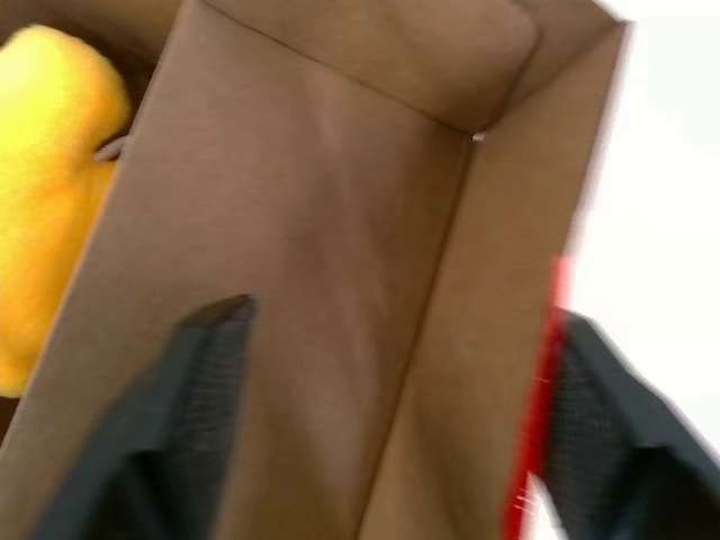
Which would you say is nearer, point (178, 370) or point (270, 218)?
point (178, 370)

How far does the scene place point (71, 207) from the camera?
119mm

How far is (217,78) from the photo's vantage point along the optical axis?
117mm

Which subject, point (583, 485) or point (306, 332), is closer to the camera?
point (583, 485)

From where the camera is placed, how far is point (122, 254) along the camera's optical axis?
4.13 inches

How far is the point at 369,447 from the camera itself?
0.442 feet

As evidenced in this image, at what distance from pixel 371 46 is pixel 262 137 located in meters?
0.040

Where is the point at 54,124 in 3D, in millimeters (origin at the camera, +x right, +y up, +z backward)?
(-80, 39, -118)

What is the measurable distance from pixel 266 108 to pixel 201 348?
0.270ft

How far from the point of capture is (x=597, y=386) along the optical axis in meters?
0.069

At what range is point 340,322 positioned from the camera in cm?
13.6

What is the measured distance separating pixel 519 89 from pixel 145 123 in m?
0.102

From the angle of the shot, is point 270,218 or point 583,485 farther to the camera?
point 270,218

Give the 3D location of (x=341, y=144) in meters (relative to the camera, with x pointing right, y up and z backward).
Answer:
(-0.004, 0.040, -0.140)

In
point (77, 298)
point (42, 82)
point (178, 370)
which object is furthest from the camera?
point (42, 82)

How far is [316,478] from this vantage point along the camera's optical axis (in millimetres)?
128

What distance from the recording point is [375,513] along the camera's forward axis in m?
0.127

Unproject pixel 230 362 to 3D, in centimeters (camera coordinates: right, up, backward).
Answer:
(-2.2, -1.7, -8.1)

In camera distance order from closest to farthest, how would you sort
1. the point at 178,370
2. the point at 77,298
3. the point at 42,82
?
1. the point at 178,370
2. the point at 77,298
3. the point at 42,82

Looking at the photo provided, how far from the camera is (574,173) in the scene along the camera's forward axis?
0.088 metres

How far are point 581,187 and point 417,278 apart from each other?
0.221 feet

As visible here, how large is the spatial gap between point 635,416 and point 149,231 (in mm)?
107

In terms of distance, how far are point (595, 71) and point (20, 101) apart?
0.467 feet
